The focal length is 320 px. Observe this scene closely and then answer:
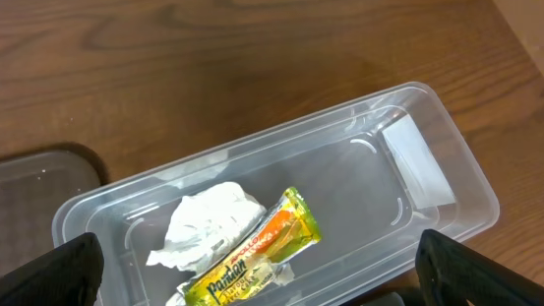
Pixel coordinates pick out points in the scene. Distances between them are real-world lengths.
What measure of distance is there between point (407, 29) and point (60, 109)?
0.432 metres

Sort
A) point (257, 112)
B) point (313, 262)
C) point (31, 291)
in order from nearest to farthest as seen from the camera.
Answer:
point (31, 291) < point (313, 262) < point (257, 112)

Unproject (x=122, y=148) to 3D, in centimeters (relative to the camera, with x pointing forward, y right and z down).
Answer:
(32.4, -15.7, -0.5)

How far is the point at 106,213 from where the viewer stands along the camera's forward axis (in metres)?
0.257

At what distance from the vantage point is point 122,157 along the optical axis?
1.056 feet

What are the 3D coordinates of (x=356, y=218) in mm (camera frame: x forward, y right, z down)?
(343, 88, 69)

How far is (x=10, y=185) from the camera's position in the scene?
296mm

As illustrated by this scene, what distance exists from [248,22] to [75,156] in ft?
0.823

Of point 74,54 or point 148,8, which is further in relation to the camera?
point 148,8

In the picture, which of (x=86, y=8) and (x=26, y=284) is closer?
(x=26, y=284)

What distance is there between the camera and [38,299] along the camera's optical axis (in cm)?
7.0

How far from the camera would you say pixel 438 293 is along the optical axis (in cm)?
8.5

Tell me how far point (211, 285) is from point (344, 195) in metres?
0.165

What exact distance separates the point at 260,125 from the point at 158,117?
0.365 ft

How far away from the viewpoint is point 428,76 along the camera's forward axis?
1.341ft

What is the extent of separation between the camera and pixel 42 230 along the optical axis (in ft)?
0.953

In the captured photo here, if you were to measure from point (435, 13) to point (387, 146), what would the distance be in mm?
219

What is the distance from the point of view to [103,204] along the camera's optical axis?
231 millimetres

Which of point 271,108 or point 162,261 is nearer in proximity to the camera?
point 162,261

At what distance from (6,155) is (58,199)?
0.073 meters

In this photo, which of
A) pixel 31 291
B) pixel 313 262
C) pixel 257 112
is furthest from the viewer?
pixel 257 112

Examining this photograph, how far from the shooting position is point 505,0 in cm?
44.9

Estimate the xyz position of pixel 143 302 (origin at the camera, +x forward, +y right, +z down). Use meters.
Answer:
(0.285, -0.117, 0.135)
